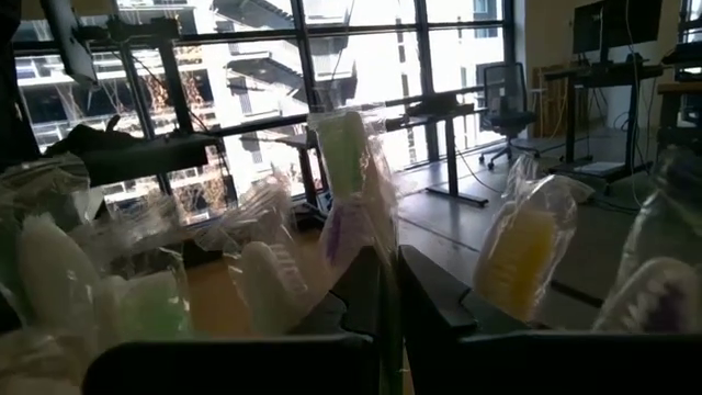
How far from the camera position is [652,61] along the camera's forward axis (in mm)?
2703

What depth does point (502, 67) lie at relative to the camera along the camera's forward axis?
4.203 meters

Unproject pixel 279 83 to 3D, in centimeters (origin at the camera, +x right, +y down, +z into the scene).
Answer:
(-77.2, -110.6, 347.3)

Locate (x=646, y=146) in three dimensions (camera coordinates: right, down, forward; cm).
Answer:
(232.5, -40.5, 282.9)

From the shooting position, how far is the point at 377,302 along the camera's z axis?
70 millimetres

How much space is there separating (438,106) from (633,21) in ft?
4.740

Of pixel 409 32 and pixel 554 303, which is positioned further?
pixel 409 32

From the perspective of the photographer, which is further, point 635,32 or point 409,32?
point 409,32

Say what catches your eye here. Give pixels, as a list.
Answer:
- wrapped toothbrushes (348,187)

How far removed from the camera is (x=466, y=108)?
9.588 ft

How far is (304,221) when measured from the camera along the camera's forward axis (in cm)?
60.0

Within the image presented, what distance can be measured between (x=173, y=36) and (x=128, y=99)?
7.273ft

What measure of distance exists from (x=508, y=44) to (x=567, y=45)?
692 millimetres

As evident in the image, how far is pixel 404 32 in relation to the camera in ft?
13.017

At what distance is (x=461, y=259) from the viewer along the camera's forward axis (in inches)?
84.36

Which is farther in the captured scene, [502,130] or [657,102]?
[502,130]

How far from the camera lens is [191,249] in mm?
533

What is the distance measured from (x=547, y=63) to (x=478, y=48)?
0.855m
